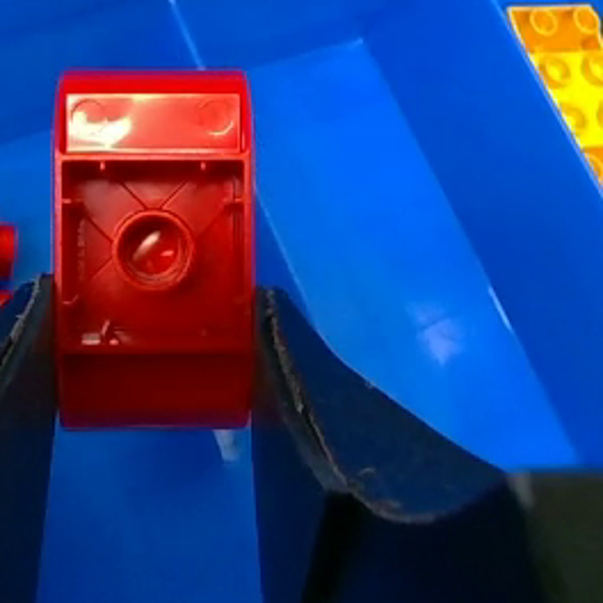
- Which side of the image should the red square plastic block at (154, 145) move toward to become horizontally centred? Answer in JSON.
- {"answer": "right"}
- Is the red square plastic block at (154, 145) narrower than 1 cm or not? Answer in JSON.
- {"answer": false}
